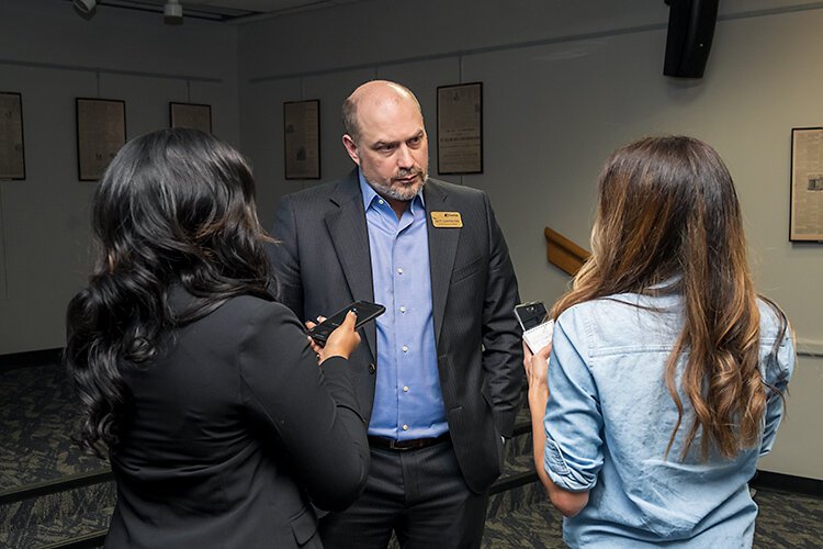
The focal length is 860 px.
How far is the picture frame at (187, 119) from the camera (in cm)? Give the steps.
Edge pixels: (168, 115), (212, 119)
True span ≈ 36.4 cm
Span in the image = √((212 − 168)² + (119 − 115)²) = 44 px
Distance from the camera = focal length × true span / span in the image = 860 × 36.4 / 44 = 711.5 cm
